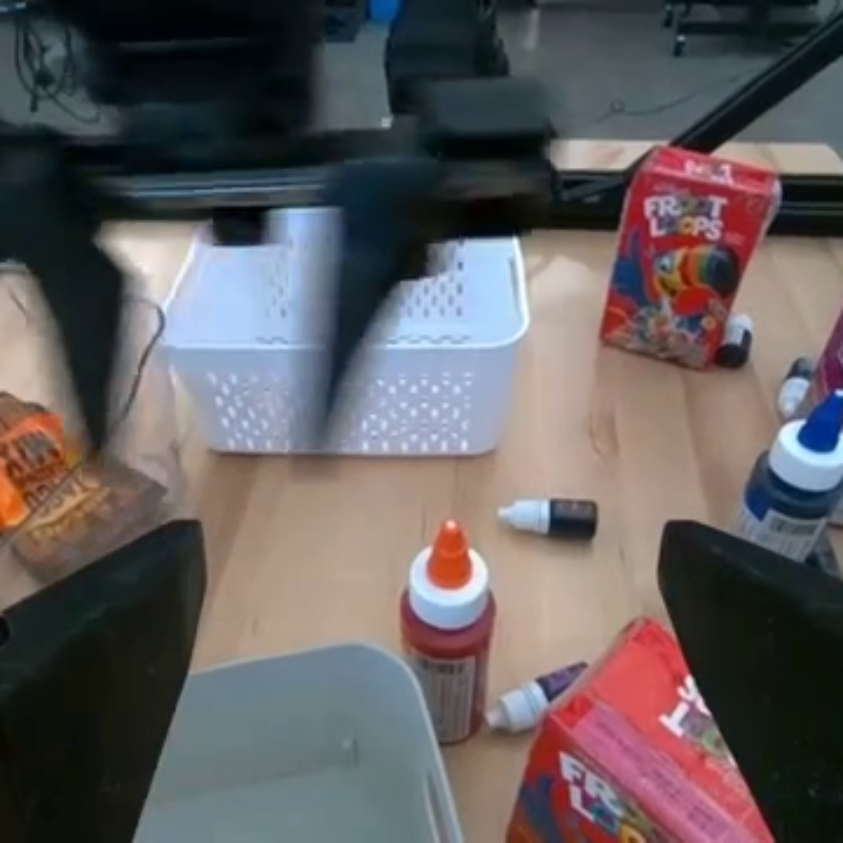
* **the orange-capped bottle at pixel 448,607 width (real):** 3.0 cm
* **the white basket at pixel 434,373/the orange-capped bottle at pixel 448,607 closer to camera:** the orange-capped bottle
